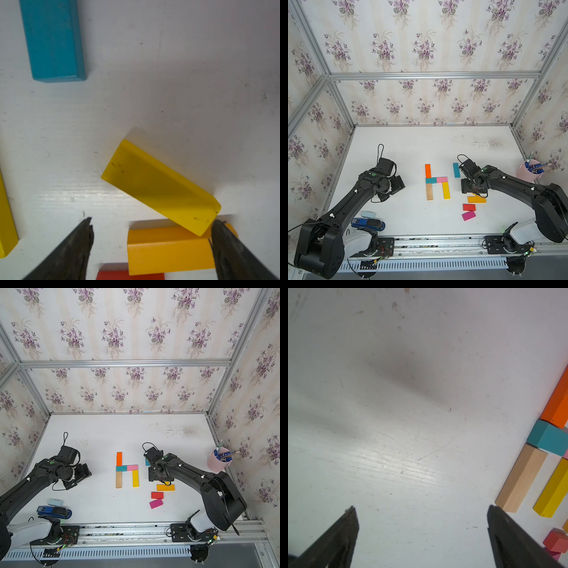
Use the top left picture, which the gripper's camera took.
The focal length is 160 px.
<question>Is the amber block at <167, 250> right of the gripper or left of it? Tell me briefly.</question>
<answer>I'd say right.</answer>
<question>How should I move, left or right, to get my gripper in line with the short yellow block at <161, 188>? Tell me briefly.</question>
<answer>Right, I think.</answer>
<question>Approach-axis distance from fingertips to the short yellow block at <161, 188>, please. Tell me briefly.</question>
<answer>Approximately 2.5cm.</answer>
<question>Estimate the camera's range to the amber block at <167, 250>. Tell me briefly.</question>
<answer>It's 12.5cm away.</answer>
